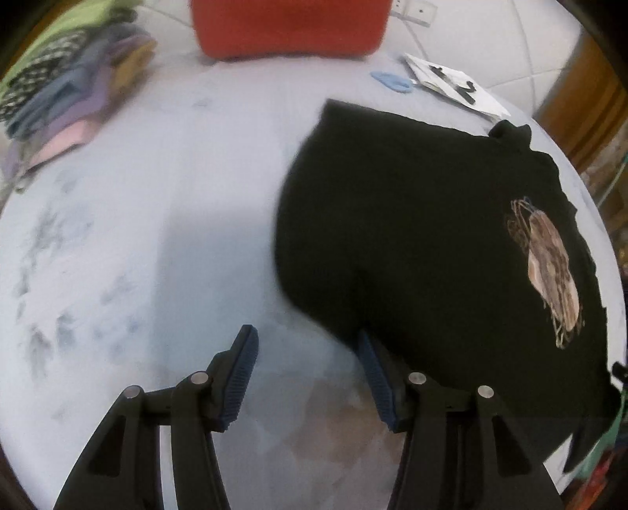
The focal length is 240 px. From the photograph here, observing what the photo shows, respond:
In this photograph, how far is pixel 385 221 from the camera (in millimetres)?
158

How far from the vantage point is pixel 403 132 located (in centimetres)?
20.2

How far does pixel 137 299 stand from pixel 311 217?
128 millimetres

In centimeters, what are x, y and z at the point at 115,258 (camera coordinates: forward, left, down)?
(13.6, 14.3, -0.6)

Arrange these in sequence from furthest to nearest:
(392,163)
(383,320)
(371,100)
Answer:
(371,100), (392,163), (383,320)

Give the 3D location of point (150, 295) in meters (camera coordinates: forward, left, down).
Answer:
(0.130, 0.102, 0.018)

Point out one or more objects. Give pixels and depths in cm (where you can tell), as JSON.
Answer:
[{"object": "red case", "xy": [290, 27]}, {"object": "black T-shirt", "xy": [424, 235], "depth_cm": 15.8}]

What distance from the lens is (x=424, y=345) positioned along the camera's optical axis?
0.129 metres

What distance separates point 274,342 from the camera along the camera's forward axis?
5.09 inches

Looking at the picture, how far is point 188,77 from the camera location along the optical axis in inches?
9.51

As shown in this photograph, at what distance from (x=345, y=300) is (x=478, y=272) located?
0.355 ft

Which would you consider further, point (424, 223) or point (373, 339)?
point (424, 223)

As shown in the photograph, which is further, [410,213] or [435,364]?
[410,213]

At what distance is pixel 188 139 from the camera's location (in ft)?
0.605

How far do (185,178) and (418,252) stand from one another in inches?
7.25

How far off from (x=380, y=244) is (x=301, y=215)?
0.181ft

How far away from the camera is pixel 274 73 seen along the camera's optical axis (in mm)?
246

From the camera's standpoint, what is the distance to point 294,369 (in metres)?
0.125
